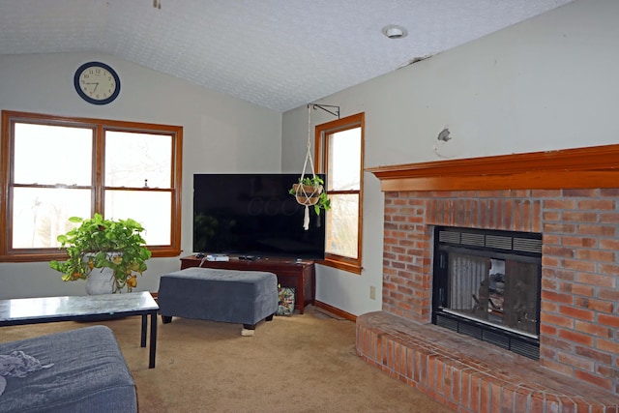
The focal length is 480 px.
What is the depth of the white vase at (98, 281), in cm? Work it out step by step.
Edge pixels: (86, 281), (114, 281)
Real size ≈ 23.1 cm
Apparent size = 114 - 86 = 28 px
Depth = focal length * real size / apparent size = 480 * 23.1 / 28 = 396.0 cm
